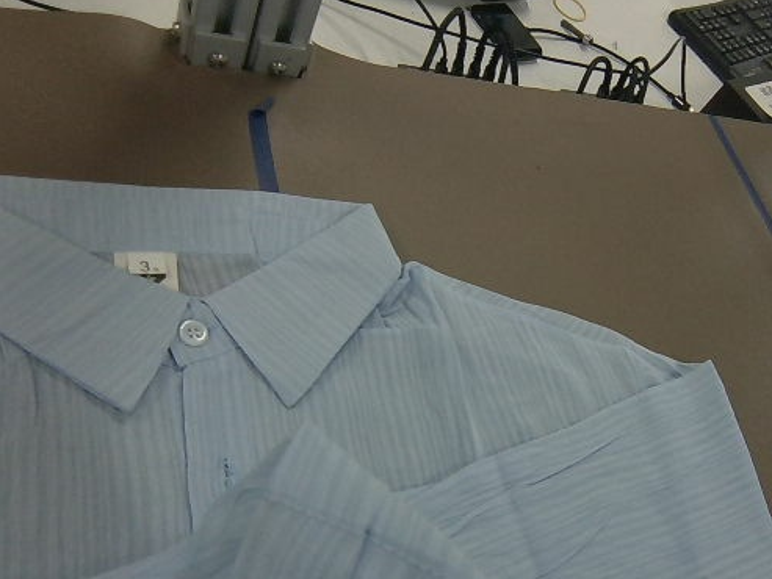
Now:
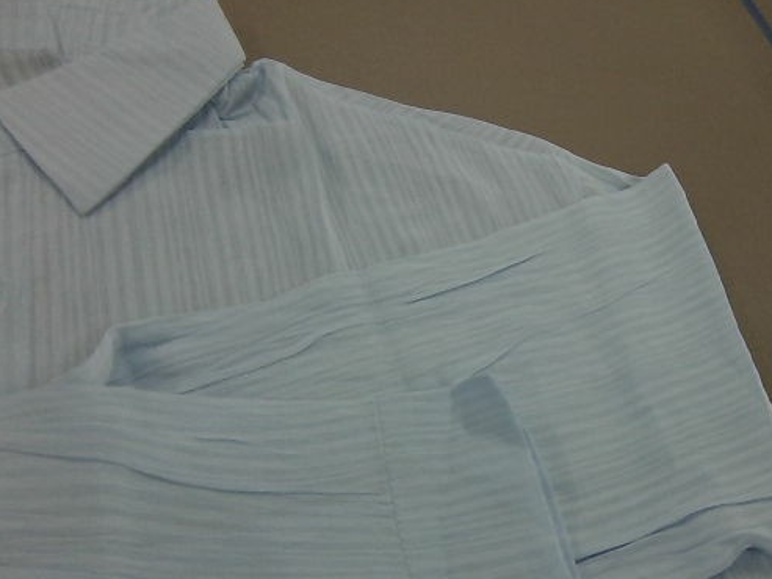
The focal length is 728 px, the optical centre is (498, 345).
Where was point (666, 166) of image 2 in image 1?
[709, 361]
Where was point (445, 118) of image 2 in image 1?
[542, 311]
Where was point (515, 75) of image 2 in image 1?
[589, 268]
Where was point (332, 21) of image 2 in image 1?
[452, 217]
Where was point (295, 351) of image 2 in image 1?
[455, 531]
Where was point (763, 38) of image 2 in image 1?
[765, 227]
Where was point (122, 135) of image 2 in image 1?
[310, 333]
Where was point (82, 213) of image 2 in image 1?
[288, 406]
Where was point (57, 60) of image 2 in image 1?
[255, 262]
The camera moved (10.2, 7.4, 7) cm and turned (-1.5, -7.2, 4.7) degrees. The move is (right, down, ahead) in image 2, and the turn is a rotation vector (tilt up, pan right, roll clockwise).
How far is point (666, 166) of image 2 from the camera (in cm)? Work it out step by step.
Match in image 1: (709, 361)
Lens distortion: small
Corrected for the turn = (709, 361) rotated by (1.5, 7.2, -4.7) degrees = (812, 320)
Shift in y = 320 - 166 = 154 px
Pixels from centre = 320 - 345 = -25 px
Depth = (focal length × move down - pixels from centre × move ahead) / shift = (728 × 7.4 - (-25) × 7) / 154 = (5387.2 - (-175)) / 154 = 5562.2 / 154 = 36.1 cm
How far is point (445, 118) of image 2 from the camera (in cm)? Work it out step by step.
Match in image 1: (542, 311)
Lens distortion: small
Corrected for the turn = (542, 311) rotated by (1.5, 7.2, -4.7) degrees = (631, 284)
Shift in x = 631 - 445 = 186 px
Pixels from centre = 631 - 498 = 133 px
Depth = (focal length × move right - pixels from centre × move ahead) / shift = (728 × 10.2 - 133 × 7) / 186 = (7425.6 - 931) / 186 = 6494.6 / 186 = 34.9 cm
